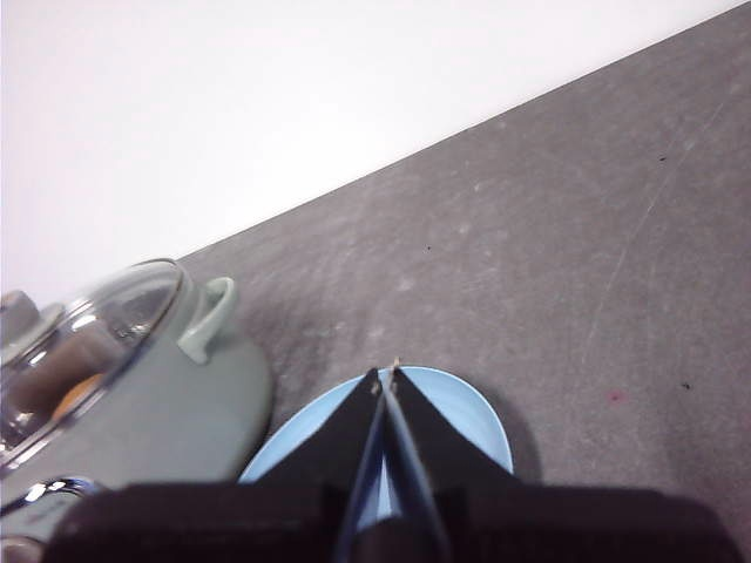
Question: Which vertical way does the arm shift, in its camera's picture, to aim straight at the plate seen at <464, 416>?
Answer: Down

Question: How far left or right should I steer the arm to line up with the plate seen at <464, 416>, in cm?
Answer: 5.1cm to the right

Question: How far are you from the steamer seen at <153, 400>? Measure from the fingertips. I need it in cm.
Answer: 25.9cm

